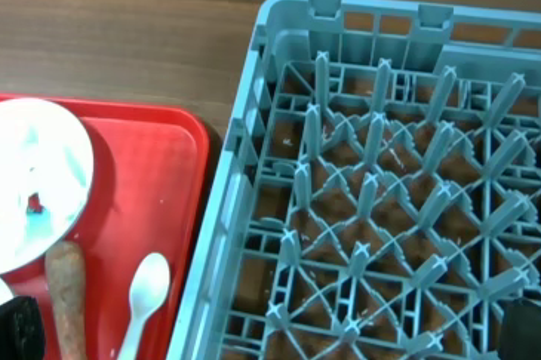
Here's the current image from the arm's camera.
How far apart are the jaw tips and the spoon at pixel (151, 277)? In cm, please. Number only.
34.5
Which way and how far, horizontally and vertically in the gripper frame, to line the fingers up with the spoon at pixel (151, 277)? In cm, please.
10.4 to the left, 20.5 down
